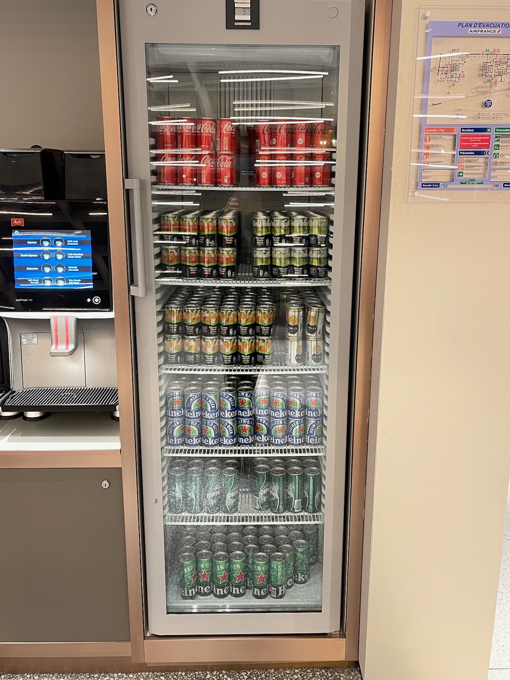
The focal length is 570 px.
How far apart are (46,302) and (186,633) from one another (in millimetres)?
1298

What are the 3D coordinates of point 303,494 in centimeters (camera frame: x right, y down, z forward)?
(19, 59, 219)

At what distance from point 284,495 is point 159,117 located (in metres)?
1.43

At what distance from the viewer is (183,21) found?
5.39 ft

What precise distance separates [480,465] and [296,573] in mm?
848

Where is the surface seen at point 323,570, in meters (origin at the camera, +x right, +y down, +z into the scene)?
(0.25, 0.83, 2.08)

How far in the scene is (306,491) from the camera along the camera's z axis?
2178mm

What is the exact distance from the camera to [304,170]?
6.22 ft

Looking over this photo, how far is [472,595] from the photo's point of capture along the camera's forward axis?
1.93 m

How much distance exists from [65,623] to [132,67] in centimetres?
190

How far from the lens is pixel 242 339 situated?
2064 millimetres

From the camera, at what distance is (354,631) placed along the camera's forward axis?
2.08 meters

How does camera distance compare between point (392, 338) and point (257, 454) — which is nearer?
point (392, 338)

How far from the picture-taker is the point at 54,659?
217cm

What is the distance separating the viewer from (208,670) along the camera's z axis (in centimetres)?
218

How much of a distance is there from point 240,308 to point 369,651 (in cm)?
126

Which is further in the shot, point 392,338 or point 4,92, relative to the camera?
point 4,92

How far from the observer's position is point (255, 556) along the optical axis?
7.04 feet

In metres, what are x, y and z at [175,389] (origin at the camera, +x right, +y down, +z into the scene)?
(-0.29, 0.18, 2.11)

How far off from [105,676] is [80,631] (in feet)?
0.75

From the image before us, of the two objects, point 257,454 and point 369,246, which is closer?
point 369,246
